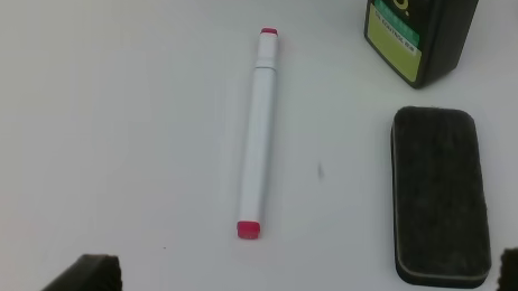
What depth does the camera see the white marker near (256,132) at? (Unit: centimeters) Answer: around 42.1 cm
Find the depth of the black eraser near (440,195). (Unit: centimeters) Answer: around 38.3 cm
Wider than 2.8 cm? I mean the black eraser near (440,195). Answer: yes
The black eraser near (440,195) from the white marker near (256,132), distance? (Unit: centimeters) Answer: around 11.7 cm
